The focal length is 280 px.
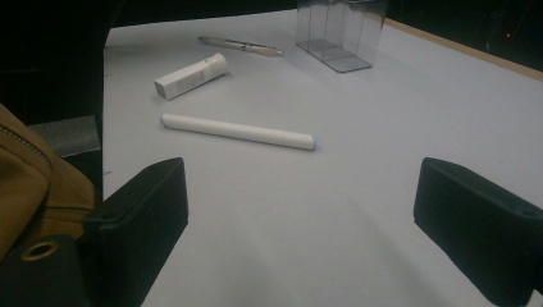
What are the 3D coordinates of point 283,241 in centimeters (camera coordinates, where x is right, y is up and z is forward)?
(0.8, -5.5, 17.5)

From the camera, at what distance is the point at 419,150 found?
0.810ft

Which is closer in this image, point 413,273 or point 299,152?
point 413,273

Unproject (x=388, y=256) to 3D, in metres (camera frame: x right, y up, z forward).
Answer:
(0.071, -0.063, 0.168)

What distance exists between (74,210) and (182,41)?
32.0 centimetres

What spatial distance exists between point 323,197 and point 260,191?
4.6cm

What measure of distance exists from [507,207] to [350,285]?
10.9 centimetres

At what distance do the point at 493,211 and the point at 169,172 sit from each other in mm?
85

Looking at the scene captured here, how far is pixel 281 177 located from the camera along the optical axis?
21.9 cm

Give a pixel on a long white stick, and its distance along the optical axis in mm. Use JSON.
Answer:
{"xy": [237, 132], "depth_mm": 249}

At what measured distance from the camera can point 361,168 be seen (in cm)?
22.7

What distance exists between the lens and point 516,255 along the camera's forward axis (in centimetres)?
6.3

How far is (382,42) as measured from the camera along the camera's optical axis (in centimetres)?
46.5

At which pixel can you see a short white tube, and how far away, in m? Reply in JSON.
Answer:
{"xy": [190, 76], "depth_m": 0.315}

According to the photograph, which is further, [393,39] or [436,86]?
[393,39]

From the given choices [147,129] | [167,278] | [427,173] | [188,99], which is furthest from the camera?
[188,99]

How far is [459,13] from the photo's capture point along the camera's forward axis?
130.7 cm

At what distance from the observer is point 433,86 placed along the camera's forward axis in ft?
1.13

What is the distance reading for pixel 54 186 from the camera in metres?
0.23

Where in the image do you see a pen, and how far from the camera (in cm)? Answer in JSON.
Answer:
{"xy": [240, 44], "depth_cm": 42.4}
